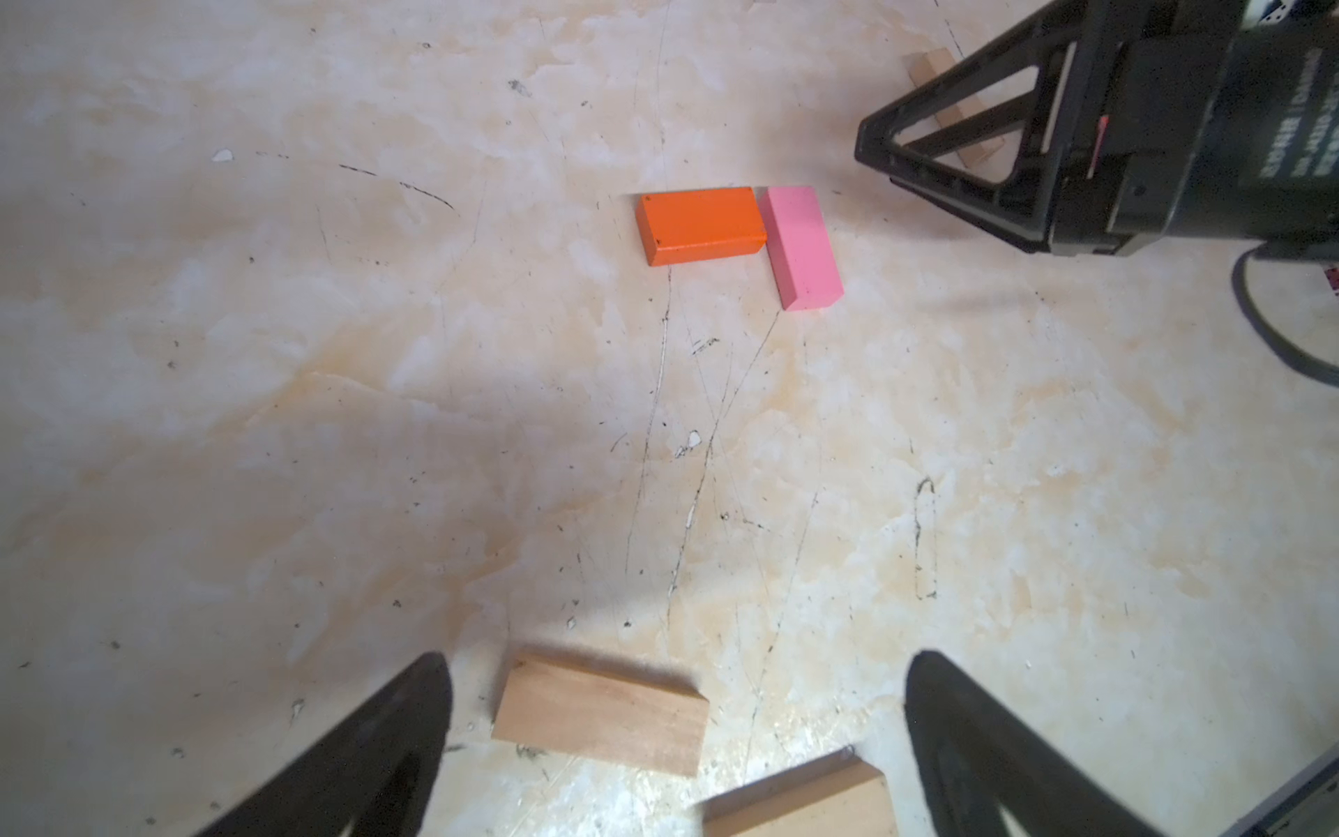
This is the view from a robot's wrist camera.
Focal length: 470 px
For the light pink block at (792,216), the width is 0.034 m.
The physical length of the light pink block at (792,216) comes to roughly 0.063 m.
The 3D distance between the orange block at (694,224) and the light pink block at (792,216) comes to 0.056 m.
